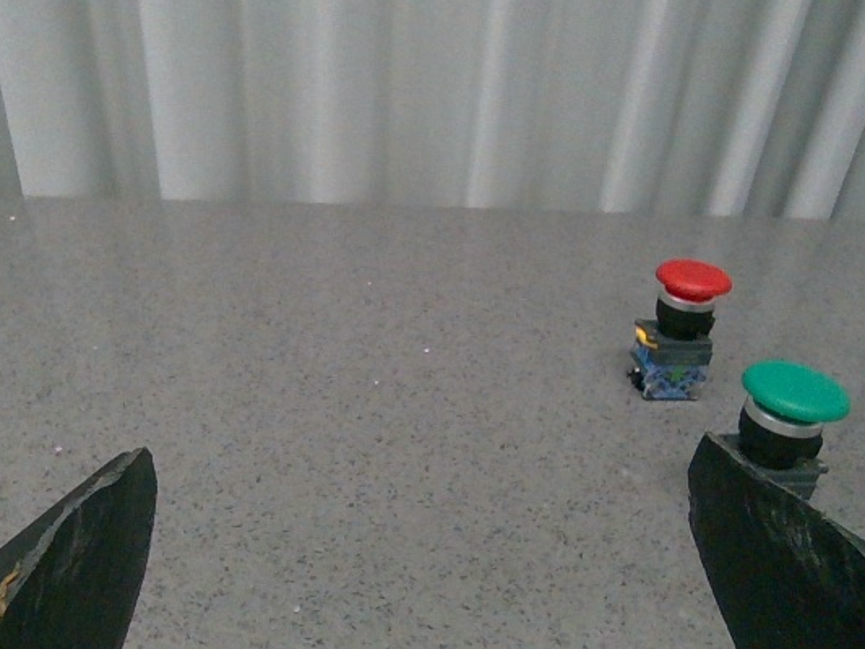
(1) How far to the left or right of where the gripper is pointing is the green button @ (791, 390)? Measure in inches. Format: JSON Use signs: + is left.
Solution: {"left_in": -6.7}
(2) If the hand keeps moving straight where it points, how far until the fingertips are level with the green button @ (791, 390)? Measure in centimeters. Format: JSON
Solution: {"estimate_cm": 13.5}
